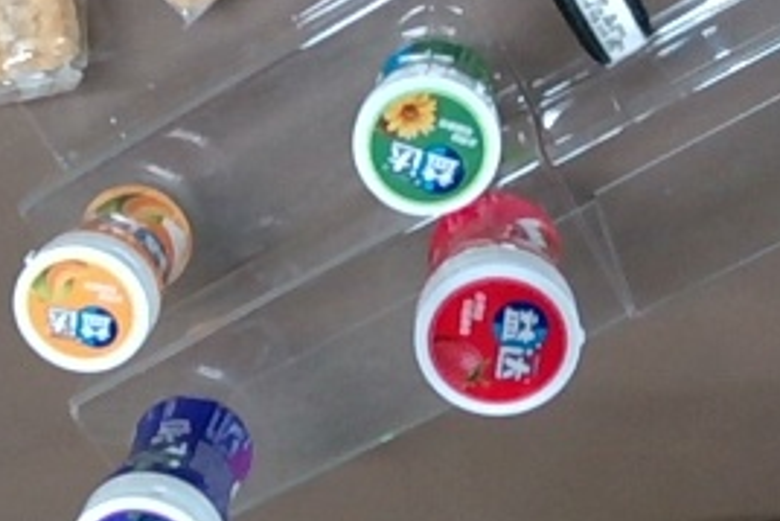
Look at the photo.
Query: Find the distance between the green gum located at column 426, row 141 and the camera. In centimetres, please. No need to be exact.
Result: 41 centimetres
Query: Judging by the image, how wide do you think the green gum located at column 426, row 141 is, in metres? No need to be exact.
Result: 0.05 metres
